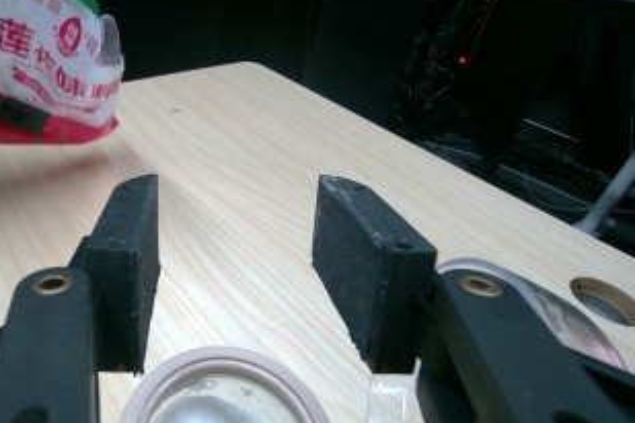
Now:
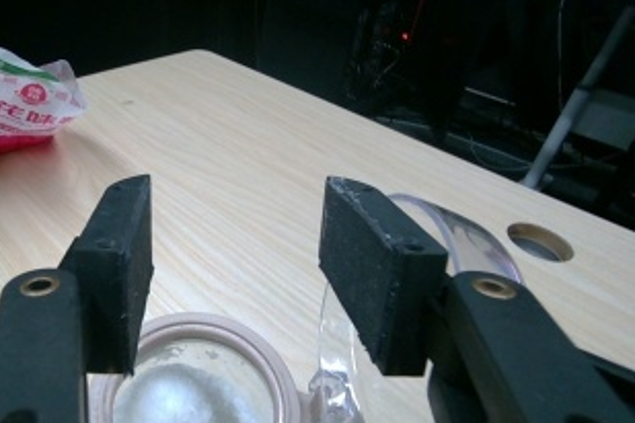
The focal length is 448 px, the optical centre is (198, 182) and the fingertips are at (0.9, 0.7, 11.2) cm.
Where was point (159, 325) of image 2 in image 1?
[196, 358]
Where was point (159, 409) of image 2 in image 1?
out of view
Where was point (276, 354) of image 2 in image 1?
[311, 394]
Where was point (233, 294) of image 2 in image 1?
[268, 322]
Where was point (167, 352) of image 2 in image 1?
[201, 384]
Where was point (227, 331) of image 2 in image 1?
[263, 370]
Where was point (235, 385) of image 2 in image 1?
out of view
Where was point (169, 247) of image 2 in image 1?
[206, 265]
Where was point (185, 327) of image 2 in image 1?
[223, 362]
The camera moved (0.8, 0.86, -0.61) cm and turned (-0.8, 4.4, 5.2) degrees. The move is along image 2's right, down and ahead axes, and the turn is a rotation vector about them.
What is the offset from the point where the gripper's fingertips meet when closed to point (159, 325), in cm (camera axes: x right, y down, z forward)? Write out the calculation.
Match in image 1: (196, 358)
Lens distortion: small
Corrected for the turn = (196, 358) rotated by (0.8, -4.4, -5.2) degrees = (177, 352)
Disparity in y = 352 - 325 = 27 px
Pixels from centre = 352 - 182 = 170 px
Depth = (focal length * move down - pixels from centre * move ahead) / disparity = (448 * 0.86 - 170 * (-0.61)) / 27 = (385.28 - (-103.7)) / 27 = 488.98 / 27 = 18.1 cm
Right of the camera = (x - centre x) * depth / focal length = (159 - 198) * 18.1 / 448 = -1.6 cm
Down from the camera = (y - centre y) * depth / focal length = (325 - 182) * 18.1 / 448 = 5.8 cm
Offset = (right, down, depth) - fingertips = (-1.6, 5.8, 18.1) - (0.9, 0.7, 11.2) = (-2.5, 5.1, 6.9) cm
If I closed now, would that point be between the fingertips? no
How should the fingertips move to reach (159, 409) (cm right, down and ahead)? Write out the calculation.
Match in image 1: out of view, so can't triangulate
Depth ~ 17.7 cm
Right of the camera = (x - centre x) * depth / focal length = (159 - 198) * 17.7 / 448 = -1.5 cm
Down from the camera = (y - centre y) * depth / focal length = (409 - 182) * 17.7 / 448 = 9.0 cm
Offset = (right, down, depth) - fingertips = (-1.5, 9.0, 17.7) - (0.9, 0.7, 11.2) = (-2.4, 8.3, 6.5) cm
If I closed now, would that point be between the fingertips? no
